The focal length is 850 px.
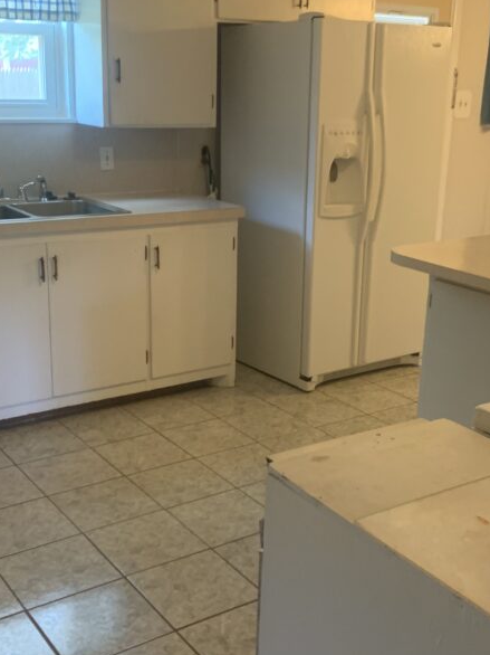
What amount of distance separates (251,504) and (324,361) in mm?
1271

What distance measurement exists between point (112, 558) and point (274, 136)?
2.19 metres

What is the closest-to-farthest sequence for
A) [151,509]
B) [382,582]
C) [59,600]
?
1. [382,582]
2. [59,600]
3. [151,509]

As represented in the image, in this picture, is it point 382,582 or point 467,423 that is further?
point 467,423

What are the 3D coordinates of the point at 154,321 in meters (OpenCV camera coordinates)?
(-0.41, -0.03, 3.80)

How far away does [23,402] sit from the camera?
139 inches

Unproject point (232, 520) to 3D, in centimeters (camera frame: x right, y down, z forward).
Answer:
(-4, 66, 287)

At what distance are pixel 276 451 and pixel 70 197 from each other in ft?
5.03

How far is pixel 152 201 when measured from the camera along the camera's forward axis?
4025mm

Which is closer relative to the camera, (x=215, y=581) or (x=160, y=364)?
(x=215, y=581)

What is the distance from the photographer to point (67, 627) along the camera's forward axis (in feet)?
7.49

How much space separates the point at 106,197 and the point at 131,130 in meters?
0.36

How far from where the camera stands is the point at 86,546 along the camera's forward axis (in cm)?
269

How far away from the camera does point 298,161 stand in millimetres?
3884

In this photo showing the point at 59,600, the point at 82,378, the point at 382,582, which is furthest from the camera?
the point at 82,378

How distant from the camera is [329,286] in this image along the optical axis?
4018mm

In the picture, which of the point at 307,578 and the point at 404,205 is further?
the point at 404,205

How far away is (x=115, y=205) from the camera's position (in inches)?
152

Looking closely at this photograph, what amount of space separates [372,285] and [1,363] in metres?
1.81

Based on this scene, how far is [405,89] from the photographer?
157 inches

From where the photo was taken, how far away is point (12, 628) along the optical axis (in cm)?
228

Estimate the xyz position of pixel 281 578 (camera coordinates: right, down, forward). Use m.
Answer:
(0.06, 0.38, 1.28)

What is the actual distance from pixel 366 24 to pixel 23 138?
1618 mm
